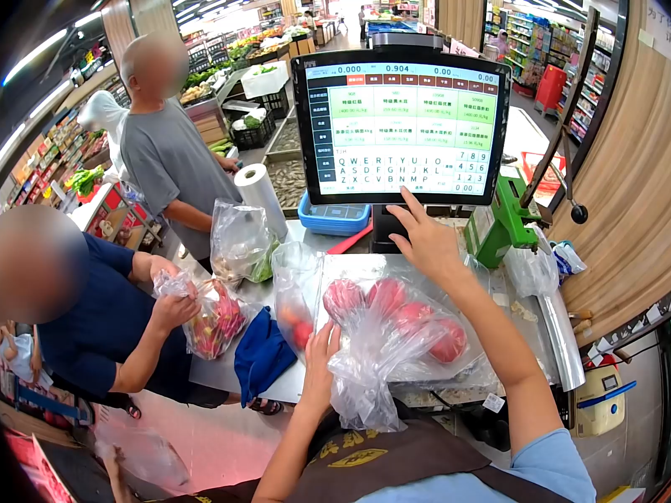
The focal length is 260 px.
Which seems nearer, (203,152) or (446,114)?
(446,114)

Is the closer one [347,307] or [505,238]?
[347,307]

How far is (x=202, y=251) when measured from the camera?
38.43 inches

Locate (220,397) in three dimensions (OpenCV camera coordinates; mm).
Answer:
(-482, 587, 853)

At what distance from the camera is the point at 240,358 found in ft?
2.01

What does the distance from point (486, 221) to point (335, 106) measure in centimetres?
46.4

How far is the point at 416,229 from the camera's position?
36.5 centimetres

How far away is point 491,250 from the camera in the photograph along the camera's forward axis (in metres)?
0.61

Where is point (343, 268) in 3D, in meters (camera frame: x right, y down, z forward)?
(0.019, 0.038, 0.588)

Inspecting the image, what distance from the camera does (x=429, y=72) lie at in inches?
11.76

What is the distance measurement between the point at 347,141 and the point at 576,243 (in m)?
0.74

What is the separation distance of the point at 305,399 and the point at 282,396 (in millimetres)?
258

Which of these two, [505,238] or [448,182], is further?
[505,238]

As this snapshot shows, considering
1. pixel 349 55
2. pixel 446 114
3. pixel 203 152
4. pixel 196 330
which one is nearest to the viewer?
pixel 349 55

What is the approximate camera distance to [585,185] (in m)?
0.44

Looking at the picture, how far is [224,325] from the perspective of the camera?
627mm

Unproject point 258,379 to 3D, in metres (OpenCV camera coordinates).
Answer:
(-0.199, 0.320, 0.573)

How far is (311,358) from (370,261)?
0.27 metres

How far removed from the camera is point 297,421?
1.155ft

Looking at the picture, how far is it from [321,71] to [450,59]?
0.623ft

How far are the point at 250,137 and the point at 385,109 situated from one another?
2646 millimetres

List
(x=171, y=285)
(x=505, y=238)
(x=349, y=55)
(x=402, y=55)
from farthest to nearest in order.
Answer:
1. (x=505, y=238)
2. (x=171, y=285)
3. (x=349, y=55)
4. (x=402, y=55)

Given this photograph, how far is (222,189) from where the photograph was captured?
1.00 m
